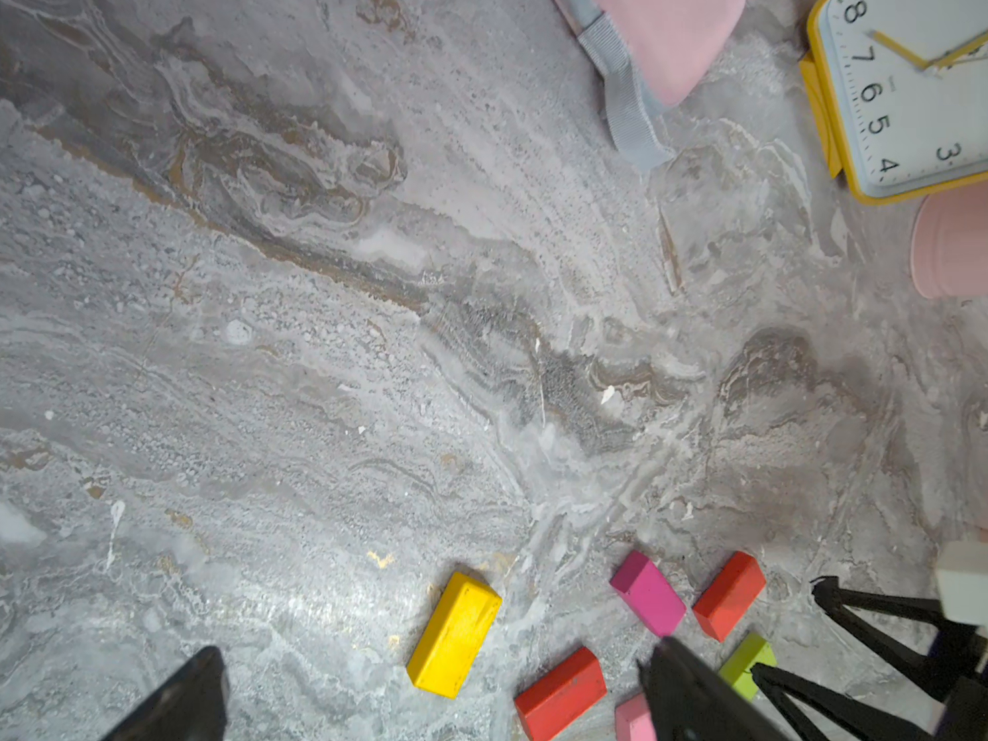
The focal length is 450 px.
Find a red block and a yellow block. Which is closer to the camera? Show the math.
Red block: pixel (566, 691), depth ≈ 28.3 cm
Yellow block: pixel (439, 667), depth ≈ 24.3 cm
Comparison: 24.3 < 28.3
Answer: yellow block
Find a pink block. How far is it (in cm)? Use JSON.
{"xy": [646, 592], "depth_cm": 29.7}
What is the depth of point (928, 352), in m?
0.428
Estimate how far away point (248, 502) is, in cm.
20.8
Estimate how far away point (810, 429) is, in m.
0.369
